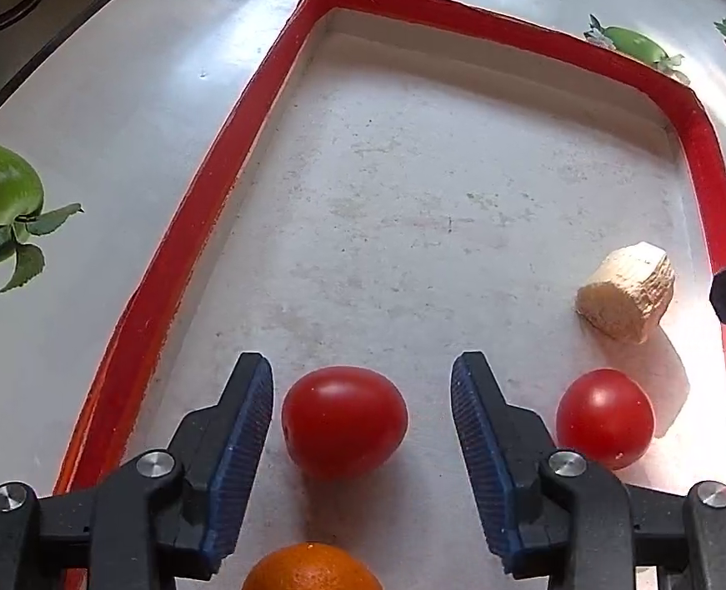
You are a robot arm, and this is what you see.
(1) What depth does the camera see the big red tomato at pixel x=345, y=421 at, in centimetres? Format: JSON
Solution: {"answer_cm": 12.7}
(2) Give the depth of the red tray at pixel x=712, y=154 relative to the camera. (in centimetres) Format: JSON
Solution: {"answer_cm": 19.7}
(3) What depth does the camera see the smaller tomato at pixel x=605, y=418 at, in centimetres? Format: JSON
Solution: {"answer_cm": 13.3}
(4) Is pixel x=246, y=398 less than 20 centimeters from the camera? Format: JSON
Solution: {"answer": true}
